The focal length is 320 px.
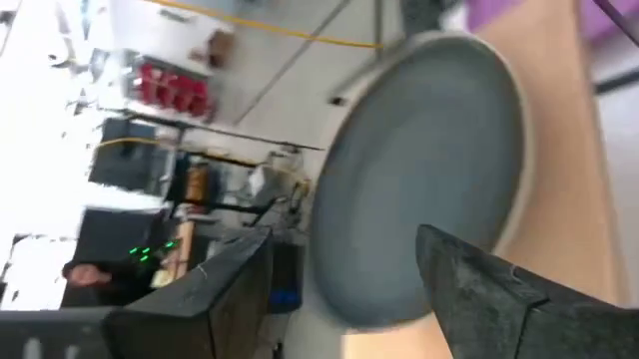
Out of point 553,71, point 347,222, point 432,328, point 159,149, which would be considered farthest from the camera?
point 159,149

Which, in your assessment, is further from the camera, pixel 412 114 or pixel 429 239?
pixel 412 114

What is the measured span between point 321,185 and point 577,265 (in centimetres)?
16.3

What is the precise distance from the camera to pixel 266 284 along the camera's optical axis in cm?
9.1

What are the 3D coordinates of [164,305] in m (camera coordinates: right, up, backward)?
(-0.028, -0.022, -0.057)

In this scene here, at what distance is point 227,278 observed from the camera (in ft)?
0.222

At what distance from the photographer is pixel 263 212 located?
281.0 centimetres

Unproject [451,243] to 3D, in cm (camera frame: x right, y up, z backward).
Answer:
(3.4, -1.6, -8.5)

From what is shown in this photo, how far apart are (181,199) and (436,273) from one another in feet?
8.546

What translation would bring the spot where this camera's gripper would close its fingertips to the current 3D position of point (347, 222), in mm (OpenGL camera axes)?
(9, -12, -136)

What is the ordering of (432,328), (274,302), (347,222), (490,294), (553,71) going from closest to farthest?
(490,294), (553,71), (432,328), (347,222), (274,302)

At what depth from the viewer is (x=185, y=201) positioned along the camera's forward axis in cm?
246.7

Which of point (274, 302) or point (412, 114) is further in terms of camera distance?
point (274, 302)

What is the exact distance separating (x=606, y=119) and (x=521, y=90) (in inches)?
7.72

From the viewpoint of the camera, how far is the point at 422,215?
7.80 inches

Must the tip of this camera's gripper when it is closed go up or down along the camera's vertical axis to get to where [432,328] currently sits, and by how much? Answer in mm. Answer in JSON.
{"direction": "down", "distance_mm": 74}

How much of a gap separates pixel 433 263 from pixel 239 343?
0.196ft

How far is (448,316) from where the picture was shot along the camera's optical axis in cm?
9.0

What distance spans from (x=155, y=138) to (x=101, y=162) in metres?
0.389

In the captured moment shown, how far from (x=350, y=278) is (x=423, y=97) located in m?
0.129

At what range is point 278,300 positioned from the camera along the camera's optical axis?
1971 millimetres

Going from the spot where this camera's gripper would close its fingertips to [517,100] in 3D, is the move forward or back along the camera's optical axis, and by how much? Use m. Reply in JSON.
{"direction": "forward", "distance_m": 0.030}

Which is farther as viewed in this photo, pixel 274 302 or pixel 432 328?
pixel 274 302

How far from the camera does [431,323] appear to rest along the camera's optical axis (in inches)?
8.06

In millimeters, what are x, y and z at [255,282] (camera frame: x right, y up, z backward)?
(-17, -25, -82)

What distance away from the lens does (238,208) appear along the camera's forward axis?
2712 millimetres

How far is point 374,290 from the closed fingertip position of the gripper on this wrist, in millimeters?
106
